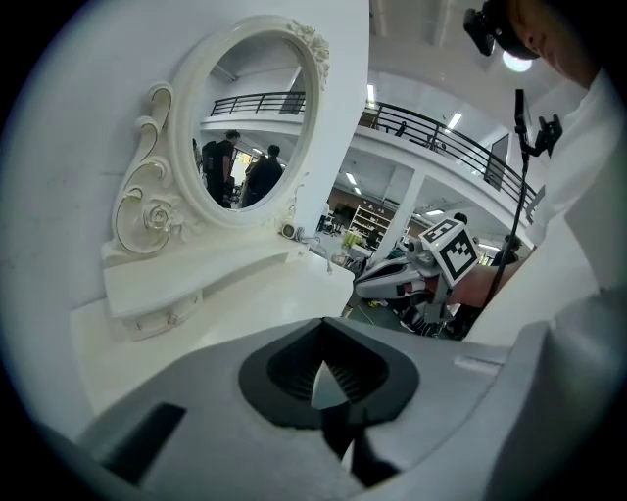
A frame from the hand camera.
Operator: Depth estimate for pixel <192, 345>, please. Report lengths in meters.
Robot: Maybe 0.205 meters.
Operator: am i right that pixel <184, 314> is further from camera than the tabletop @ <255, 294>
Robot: Nope
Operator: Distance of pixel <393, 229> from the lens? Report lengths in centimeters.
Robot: I'd estimate 276.3 centimeters.
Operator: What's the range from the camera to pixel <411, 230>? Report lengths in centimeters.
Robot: Estimated at 449.6 centimeters.
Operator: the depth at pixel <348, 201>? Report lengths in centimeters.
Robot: Maybe 455.4 centimeters.
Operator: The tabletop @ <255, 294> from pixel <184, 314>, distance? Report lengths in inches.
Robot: Close to 8.0 inches.
